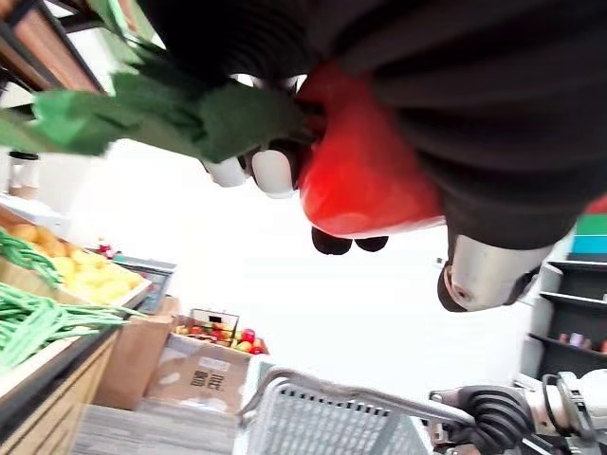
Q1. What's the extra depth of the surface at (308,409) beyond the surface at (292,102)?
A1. 381mm

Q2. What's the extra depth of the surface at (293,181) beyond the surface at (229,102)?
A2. 26mm

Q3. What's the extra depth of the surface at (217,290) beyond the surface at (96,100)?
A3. 1419mm

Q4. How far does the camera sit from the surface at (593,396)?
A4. 329mm

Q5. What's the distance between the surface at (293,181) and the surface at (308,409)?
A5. 475mm

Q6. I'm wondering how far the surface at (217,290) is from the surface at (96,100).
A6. 1519mm

